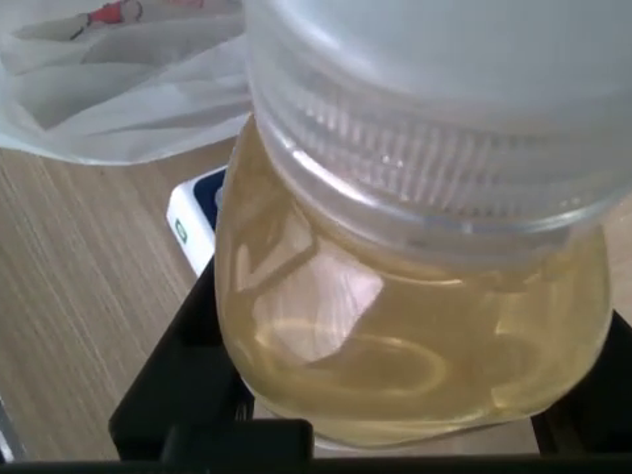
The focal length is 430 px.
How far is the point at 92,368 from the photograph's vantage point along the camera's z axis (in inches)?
11.85

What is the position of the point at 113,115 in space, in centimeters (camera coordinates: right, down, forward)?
(-15.7, -9.5, 34.0)

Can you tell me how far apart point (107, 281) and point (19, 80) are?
0.16 meters

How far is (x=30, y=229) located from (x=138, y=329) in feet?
0.35

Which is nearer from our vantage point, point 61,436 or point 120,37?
point 61,436

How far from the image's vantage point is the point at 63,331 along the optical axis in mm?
304

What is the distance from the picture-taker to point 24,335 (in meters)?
0.29

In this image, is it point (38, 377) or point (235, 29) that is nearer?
point (38, 377)

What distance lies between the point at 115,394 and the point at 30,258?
11.4cm

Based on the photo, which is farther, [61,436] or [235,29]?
[235,29]

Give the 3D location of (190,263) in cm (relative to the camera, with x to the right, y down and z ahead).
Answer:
(-10.0, 2.1, 34.9)

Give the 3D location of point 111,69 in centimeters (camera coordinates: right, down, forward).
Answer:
(-17.2, -14.2, 36.7)

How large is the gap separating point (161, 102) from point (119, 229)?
0.11 m

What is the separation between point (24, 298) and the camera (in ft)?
1.00

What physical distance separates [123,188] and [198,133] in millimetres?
76

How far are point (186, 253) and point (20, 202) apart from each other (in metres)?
0.12

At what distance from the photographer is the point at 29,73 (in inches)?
13.33

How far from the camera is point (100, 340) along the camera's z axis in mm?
309

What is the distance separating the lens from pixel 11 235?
0.32m

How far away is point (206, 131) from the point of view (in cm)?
36.8

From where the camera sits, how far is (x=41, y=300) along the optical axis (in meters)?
0.31
